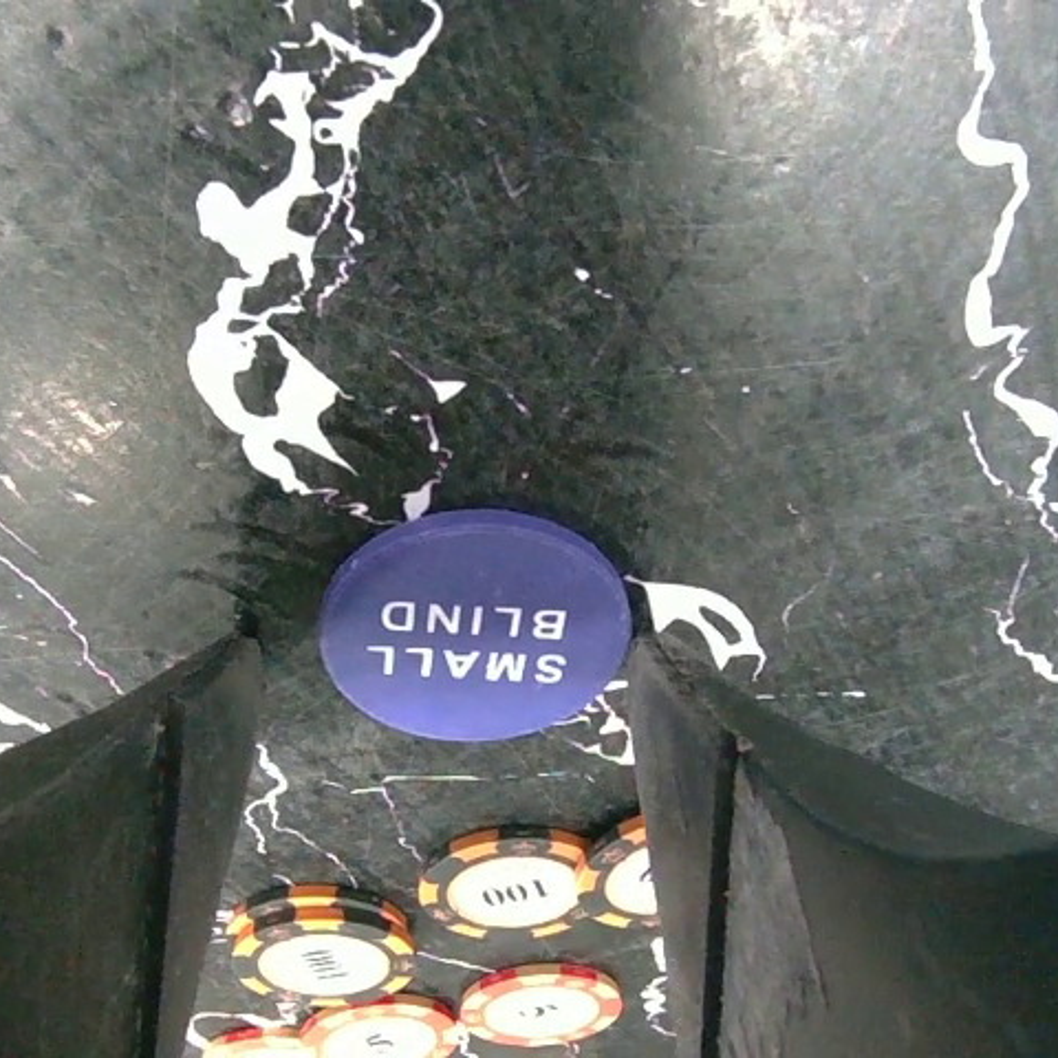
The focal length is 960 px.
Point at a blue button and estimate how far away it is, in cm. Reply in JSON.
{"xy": [477, 605], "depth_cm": 14.1}
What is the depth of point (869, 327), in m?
0.118
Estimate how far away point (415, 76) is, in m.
0.097
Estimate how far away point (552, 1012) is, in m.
0.236
